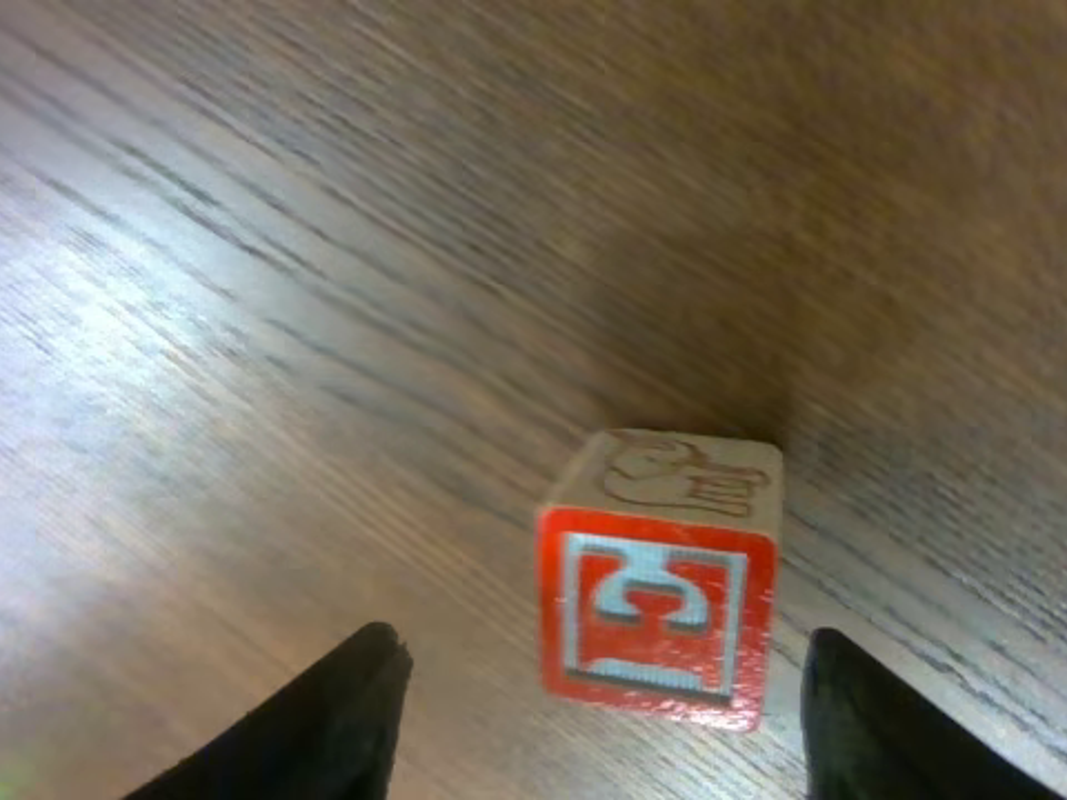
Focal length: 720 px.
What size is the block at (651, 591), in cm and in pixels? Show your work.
Physical size ≈ 4.0 cm
Opposite edges: (640, 709), (668, 434)
Size in the image = sqrt((668 - 640)^2 + (709 - 434)^2) = 276 px
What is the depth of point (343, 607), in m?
0.14
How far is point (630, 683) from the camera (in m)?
0.10
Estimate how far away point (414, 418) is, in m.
0.13
